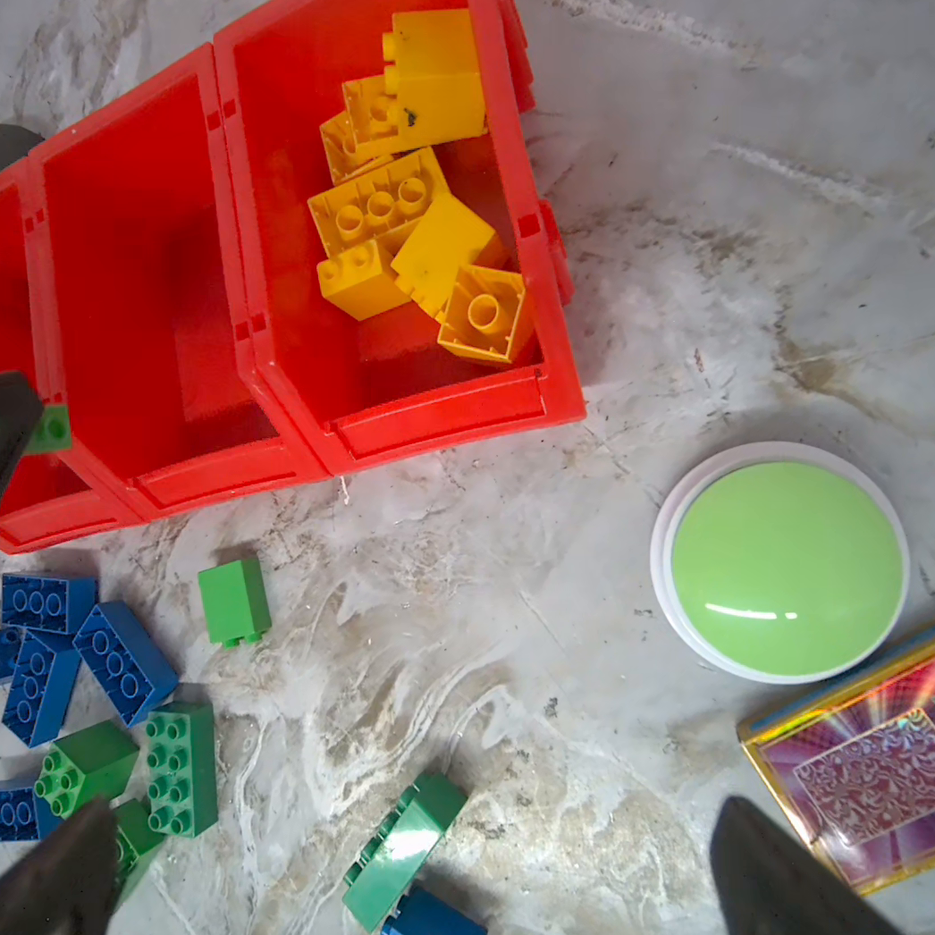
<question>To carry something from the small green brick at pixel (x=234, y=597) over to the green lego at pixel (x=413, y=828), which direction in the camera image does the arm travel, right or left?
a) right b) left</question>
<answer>a</answer>
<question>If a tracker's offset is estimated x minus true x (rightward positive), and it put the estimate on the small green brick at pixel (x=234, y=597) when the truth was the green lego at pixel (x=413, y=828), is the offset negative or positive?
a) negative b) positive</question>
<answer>a</answer>
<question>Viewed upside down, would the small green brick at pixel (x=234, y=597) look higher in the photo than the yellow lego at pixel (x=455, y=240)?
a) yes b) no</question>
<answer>a</answer>
